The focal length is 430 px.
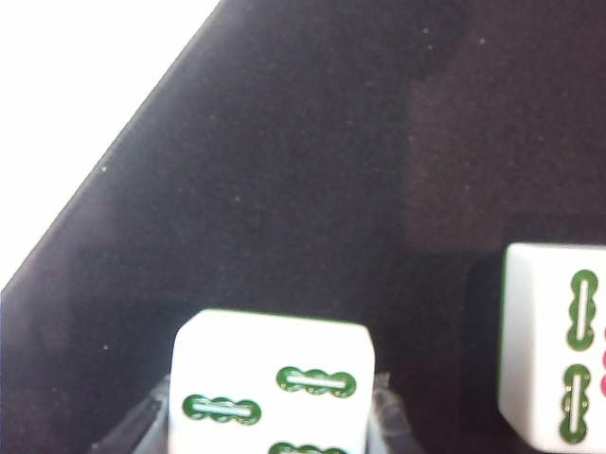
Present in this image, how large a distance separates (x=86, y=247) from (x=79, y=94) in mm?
42

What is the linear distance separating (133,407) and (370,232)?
80 mm

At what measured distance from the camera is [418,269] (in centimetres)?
11.2

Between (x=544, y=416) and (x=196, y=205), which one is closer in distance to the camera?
(x=544, y=416)

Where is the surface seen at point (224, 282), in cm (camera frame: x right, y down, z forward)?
(-2.3, 1.4, 11.5)

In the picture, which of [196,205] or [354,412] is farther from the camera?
[196,205]

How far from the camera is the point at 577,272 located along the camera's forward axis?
90mm

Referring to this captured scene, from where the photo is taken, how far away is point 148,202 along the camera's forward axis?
115 mm

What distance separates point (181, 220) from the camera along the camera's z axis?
0.115m

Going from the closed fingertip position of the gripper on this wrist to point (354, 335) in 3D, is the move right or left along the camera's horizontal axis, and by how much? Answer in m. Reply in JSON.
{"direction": "right", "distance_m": 0.019}

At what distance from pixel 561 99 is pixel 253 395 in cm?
10.3

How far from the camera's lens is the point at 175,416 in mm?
93

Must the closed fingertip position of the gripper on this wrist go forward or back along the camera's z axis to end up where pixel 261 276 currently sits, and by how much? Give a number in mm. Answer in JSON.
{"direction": "forward", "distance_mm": 19}

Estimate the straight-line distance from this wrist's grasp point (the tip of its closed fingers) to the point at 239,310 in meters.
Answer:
0.027

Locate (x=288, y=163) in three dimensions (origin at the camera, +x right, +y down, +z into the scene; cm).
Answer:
(-0.6, -1.7, 11.3)

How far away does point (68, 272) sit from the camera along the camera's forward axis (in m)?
0.117

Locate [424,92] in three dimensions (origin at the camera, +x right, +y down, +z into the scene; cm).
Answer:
(2.9, -3.5, 11.0)

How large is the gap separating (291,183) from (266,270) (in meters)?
0.024

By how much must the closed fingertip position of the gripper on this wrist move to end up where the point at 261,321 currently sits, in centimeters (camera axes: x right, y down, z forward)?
(-0.2, -1.7, 0.2)

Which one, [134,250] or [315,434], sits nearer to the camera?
[315,434]

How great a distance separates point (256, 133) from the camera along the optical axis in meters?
0.113

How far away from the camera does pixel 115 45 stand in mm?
116

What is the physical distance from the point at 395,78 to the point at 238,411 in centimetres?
8.8

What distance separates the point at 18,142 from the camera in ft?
0.389

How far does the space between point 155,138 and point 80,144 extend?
0.022m
